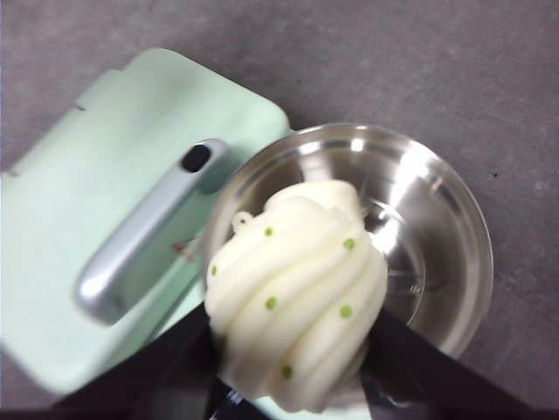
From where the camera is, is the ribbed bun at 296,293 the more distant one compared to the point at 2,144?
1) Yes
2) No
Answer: 2) No
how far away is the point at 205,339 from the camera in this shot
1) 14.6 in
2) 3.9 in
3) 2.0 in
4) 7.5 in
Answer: 2) 3.9 in
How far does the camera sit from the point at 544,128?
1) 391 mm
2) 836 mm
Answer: 1) 391 mm
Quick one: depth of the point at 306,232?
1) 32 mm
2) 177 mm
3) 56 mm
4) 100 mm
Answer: 4) 100 mm
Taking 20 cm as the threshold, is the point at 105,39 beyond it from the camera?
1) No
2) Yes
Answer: 2) Yes
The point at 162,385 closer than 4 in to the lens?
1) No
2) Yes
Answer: 2) Yes
